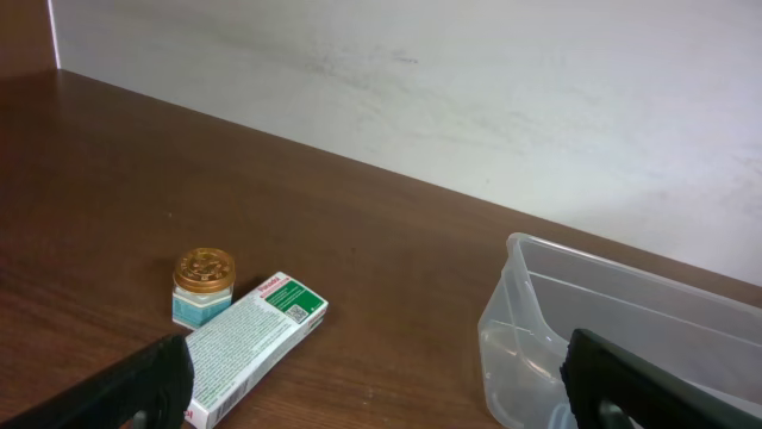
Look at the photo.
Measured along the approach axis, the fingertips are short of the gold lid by 15.2 cm.
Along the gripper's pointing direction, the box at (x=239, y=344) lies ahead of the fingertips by 11.5 cm.
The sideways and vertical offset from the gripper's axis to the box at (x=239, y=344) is 9.1 cm left and 11.2 cm down.
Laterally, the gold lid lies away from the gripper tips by 12.2 cm left.
